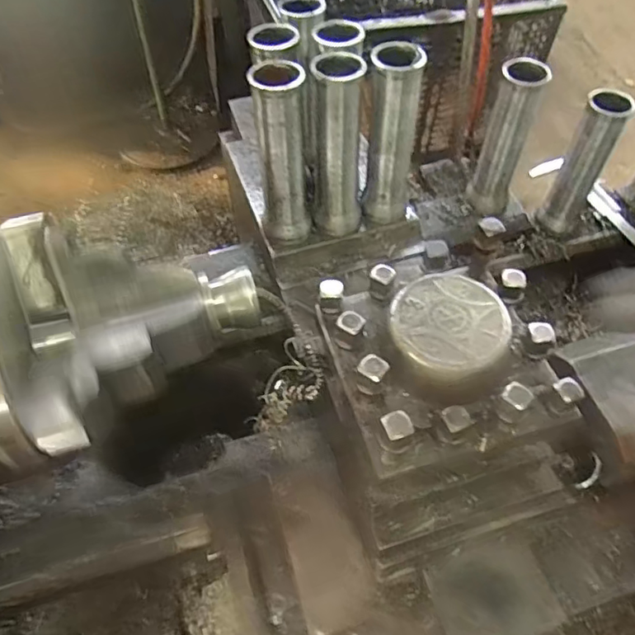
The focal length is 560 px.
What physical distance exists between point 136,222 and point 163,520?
38.24 inches

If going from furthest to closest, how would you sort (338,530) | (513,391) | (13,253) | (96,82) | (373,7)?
(96,82), (373,7), (338,530), (13,253), (513,391)

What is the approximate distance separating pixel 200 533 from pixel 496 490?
278mm

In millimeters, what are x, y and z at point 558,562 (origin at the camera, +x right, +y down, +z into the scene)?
(210, 214, 489)

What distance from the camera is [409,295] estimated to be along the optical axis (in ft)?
1.299

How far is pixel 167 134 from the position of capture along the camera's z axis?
214.0 centimetres

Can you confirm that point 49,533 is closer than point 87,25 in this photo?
Yes

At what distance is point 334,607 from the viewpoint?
1.575ft

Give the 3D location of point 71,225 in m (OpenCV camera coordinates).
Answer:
(-0.599, -0.224, 1.366)

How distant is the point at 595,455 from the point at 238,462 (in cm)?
33.6

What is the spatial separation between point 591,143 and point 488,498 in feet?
1.463

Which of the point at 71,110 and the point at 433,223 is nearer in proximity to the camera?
the point at 433,223

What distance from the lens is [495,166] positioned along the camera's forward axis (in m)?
0.715

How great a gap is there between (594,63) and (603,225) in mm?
1923

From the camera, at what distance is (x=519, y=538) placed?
0.490 metres

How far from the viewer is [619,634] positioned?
1213 millimetres

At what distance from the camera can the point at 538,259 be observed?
733 mm

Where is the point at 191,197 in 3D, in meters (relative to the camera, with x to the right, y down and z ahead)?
(-0.346, -0.330, 1.547)

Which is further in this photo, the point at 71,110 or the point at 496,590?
the point at 71,110

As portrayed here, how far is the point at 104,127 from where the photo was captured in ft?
7.479

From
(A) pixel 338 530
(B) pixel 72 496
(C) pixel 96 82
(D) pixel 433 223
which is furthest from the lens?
(C) pixel 96 82

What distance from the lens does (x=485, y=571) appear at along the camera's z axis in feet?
1.565

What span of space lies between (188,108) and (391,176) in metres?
1.810
